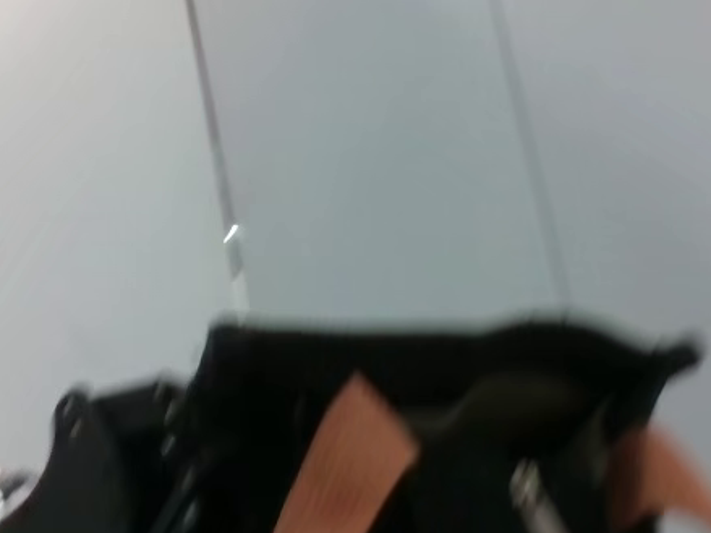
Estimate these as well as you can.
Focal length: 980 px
How far off is the spot at pixel [438, 51] from whoever took this picture?
A: 0.762 meters
B: 0.347 meters
A
In terms of depth, which comes first from the camera: the spot at pixel [5, 167] or the spot at pixel [470, 89]?
A: the spot at pixel [5, 167]
B: the spot at pixel [470, 89]
B
If you measured from the camera, how much farther would the spot at pixel [42, 67] be than the spot at pixel [580, 88]?
A: 0.378 meters
B: 0.230 meters
B
Tell me the distance from the camera to the spot at pixel [399, 41].
A: 1.201 meters
B: 0.790 meters
C: 0.520 meters
B
What distance separates the spot at pixel [78, 188] from the camera?
A: 1.621 meters
B: 0.896 meters
B
how far away is the spot at pixel [470, 89] from the spot at pixel [438, 51]
A: 0.047 meters
B: 0.071 meters
C: 0.031 meters
D: 0.108 meters
A
I need the actual distance from the spot at pixel [580, 88] to the spot at pixel [78, 188], not the on-screen one.
A: 0.462 meters
B: 0.320 meters
A
